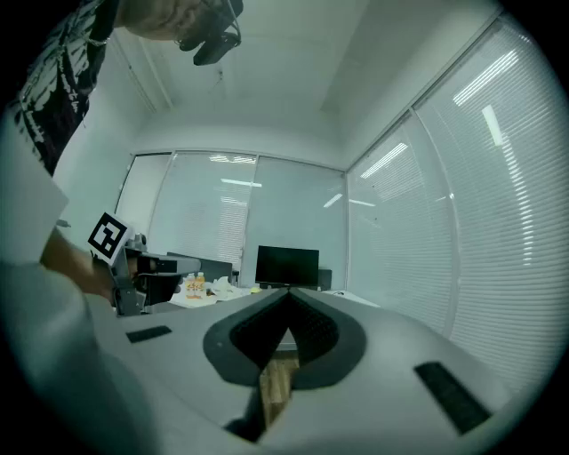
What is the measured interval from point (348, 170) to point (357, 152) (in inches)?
11.69

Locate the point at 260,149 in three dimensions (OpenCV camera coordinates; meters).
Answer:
(-0.358, -1.036, 1.702)

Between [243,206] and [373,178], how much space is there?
1.500 m

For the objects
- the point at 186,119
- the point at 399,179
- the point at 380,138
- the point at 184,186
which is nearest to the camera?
the point at 399,179

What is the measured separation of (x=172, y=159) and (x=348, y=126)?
2740 millimetres

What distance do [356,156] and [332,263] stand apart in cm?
139.9

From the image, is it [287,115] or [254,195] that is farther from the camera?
[287,115]

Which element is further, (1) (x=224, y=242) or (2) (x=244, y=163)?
(2) (x=244, y=163)

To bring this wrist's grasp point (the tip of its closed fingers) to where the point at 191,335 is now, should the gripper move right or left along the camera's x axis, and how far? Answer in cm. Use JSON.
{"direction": "left", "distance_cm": 3.4}

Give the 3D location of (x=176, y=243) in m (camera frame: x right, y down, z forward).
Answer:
(-1.303, 0.221, 1.317)

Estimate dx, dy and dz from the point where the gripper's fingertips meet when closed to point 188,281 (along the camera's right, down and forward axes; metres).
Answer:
(-0.731, 0.373, 0.720)

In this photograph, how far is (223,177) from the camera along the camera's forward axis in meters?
1.560

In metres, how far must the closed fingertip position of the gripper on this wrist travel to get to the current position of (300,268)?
1.258

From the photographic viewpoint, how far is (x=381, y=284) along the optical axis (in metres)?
0.997

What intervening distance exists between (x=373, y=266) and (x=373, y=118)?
168.0 cm

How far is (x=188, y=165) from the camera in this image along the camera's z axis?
4.992 feet

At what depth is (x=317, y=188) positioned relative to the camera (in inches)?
67.60

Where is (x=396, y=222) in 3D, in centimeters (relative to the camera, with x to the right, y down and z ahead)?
(92.4, -1.5, 94.2)

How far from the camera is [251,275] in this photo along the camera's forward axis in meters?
1.381

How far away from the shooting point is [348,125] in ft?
5.775

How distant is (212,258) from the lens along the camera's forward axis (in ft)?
4.443

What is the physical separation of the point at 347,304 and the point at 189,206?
6.052 ft

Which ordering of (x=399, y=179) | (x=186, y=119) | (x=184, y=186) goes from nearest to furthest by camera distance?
(x=399, y=179) < (x=184, y=186) < (x=186, y=119)

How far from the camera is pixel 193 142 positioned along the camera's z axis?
1.581 m

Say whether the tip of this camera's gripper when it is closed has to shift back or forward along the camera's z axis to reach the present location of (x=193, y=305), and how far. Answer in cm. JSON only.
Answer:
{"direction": "forward", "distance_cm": 61.7}

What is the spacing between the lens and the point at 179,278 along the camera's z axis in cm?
18.9

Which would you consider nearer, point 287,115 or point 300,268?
point 300,268
